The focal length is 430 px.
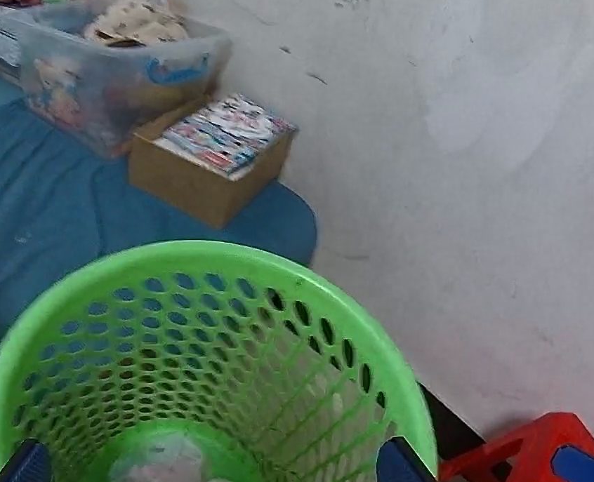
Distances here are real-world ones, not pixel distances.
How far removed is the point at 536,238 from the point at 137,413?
27.48 inches

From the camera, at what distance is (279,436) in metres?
0.377

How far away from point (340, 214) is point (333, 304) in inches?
23.63

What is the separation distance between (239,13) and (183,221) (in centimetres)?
46.8

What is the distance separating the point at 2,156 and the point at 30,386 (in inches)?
27.63

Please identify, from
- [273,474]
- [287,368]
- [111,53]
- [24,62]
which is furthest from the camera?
[24,62]

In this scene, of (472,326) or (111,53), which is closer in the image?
(111,53)

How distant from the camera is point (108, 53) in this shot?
0.645m

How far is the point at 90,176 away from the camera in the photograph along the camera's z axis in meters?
0.733

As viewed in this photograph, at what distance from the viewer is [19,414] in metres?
0.190

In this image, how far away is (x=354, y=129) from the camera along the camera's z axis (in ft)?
2.661

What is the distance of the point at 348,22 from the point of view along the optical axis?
0.724m

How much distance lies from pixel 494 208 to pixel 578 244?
171mm

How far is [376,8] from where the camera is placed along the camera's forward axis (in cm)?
68.6

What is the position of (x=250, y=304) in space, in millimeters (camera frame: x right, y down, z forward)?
(-36, 48, 329)

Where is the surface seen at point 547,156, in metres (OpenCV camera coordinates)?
(0.427, -0.161, 0.639)

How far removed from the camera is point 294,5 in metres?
0.758

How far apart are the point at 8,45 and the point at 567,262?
134.9 cm

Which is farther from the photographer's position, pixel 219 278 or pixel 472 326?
pixel 472 326

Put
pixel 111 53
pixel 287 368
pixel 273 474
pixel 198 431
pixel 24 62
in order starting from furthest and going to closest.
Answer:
pixel 24 62, pixel 111 53, pixel 198 431, pixel 273 474, pixel 287 368

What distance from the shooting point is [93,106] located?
2.417 feet

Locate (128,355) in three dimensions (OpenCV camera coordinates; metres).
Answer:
(-0.133, 0.090, 0.318)

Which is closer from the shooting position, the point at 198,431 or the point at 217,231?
the point at 198,431
